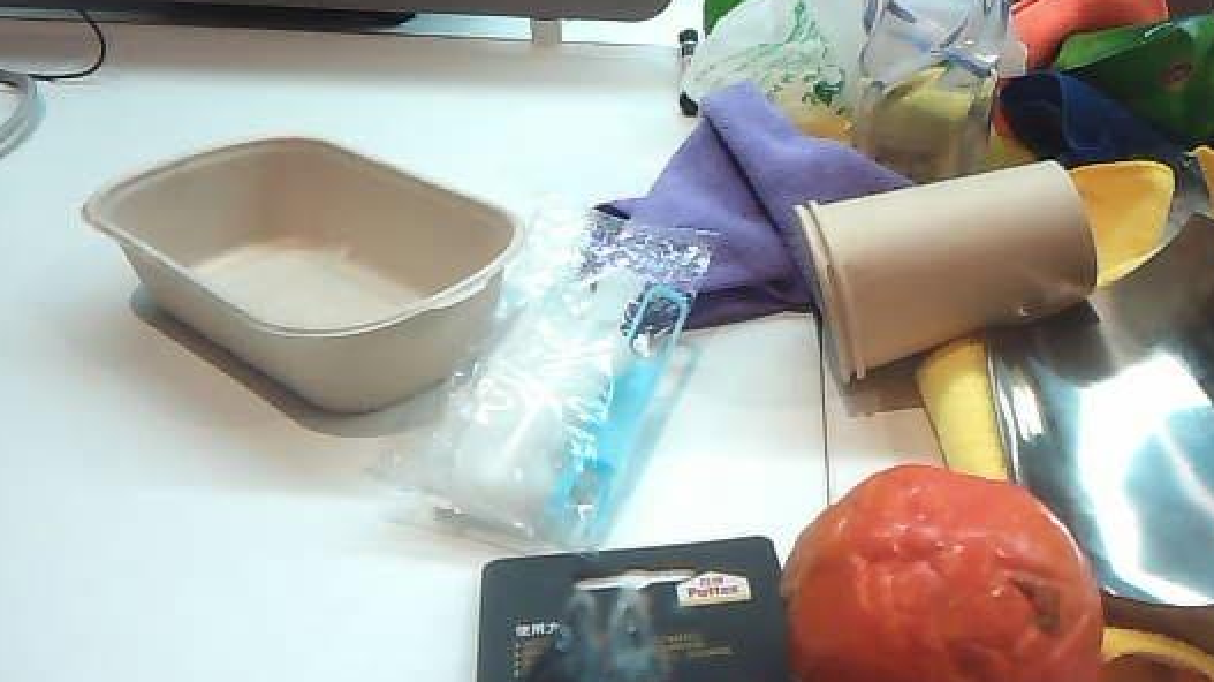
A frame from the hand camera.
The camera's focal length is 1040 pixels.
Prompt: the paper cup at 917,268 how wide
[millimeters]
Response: Around 57 millimeters, I'd say.

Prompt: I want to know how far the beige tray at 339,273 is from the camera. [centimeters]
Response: Roughly 47.1 centimeters.

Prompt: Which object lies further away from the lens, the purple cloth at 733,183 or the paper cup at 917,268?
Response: The purple cloth is more distant.

